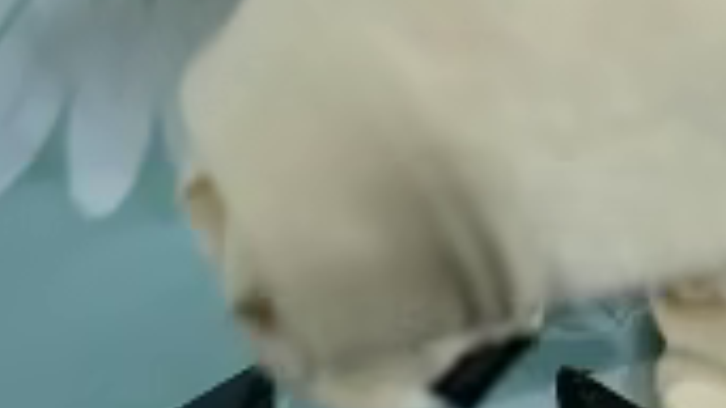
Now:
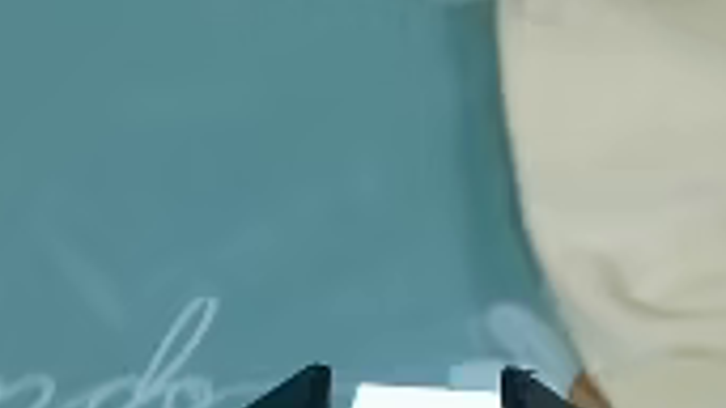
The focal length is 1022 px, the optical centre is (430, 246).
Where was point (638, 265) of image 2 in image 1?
out of view
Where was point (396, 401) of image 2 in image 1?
out of view
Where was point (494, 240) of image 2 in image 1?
out of view
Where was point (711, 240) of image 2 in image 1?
out of view
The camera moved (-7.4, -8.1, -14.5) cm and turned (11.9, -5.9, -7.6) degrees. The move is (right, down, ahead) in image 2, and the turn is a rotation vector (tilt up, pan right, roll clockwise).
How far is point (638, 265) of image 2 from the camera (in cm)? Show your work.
Match in image 1: out of view, so can't triangulate
Estimated depth ≈ 29.6 cm
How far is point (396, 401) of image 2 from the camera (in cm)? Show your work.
Match in image 1: out of view, so can't triangulate
Estimated depth ≈ 28.3 cm
